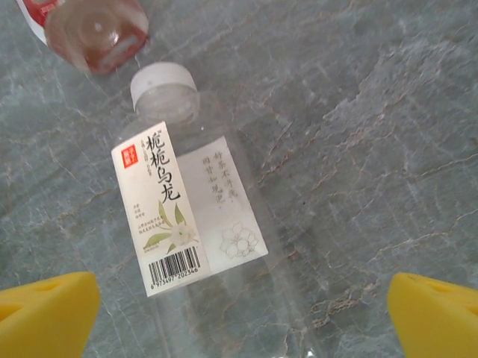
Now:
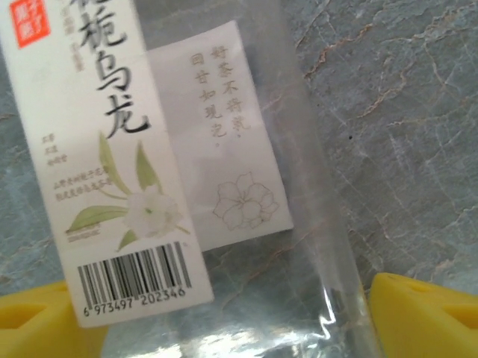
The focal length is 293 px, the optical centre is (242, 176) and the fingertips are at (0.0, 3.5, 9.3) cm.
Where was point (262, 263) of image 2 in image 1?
[250, 282]
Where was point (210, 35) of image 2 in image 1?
[212, 146]
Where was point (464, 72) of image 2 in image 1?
[372, 164]
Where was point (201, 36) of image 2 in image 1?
[207, 147]
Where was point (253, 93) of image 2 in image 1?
[238, 176]
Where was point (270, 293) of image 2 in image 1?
[254, 302]
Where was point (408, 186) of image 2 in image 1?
[341, 234]
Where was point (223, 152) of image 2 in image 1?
[224, 211]
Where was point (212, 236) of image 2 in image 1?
[219, 263]
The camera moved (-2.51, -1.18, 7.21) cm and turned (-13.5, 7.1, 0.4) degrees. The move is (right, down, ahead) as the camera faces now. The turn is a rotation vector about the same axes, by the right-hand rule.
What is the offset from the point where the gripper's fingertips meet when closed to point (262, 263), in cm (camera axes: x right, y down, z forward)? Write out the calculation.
Same point in image 1: (250, 282)
Lens distortion: small
With the camera's turn undone = (250, 282) rotated by (13.5, -7.1, -0.4) degrees = (214, 209)
Shift in y = 209 - 263 = -54 px
Pixels from centre = 209 - 176 = 33 px
Depth = (focal length · move down - pixels from centre · move ahead) / shift = (293 · (-1.18) - 33 · 7.21) / (-54) = (-345.74 - 237.93) / (-54) = -583.67 / (-54) = 10.8 cm
Right of the camera = (x - centre x) · depth / focal length = (262 - 242) · 10.8 / 293 = 0.7 cm
Down from the camera = (y - centre y) · depth / focal length = (263 - 176) · 10.8 / 293 = 3.2 cm
From the fingertips = (right, down, depth) - fingertips = (0.7, 3.2, 10.8) - (0.0, 3.5, 9.3) = (0.7, -0.3, 1.5) cm
Would the fingertips close on that exact spot? maybe
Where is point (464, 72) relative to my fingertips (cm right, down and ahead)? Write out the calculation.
Same point in image 1: (372, 164)
Lens distortion: small
With the camera's turn undone = (372, 164) rotated by (13.5, -7.1, -0.4) degrees = (334, 94)
Shift in x = 334 - 464 = -130 px
Pixels from centre = 334 - 242 = 92 px
Depth = (focal length · move right - pixels from centre · move ahead) / shift = (293 · (-2.51) - 92 · 7.21) / (-130) = (-735.43 - 663.32) / (-130) = -1398.75 / (-130) = 10.8 cm
Right of the camera = (x - centre x) · depth / focal length = (464 - 242) · 10.8 / 293 = 8.2 cm
Down from the camera = (y - centre y) · depth / focal length = (72 - 176) · 10.8 / 293 = -3.8 cm
From the fingertips = (right, down, depth) - fingertips = (8.2, -3.8, 10.8) - (0.0, 3.5, 9.3) = (8.2, -7.3, 1.5) cm
Would the fingertips close on that exact spot? no
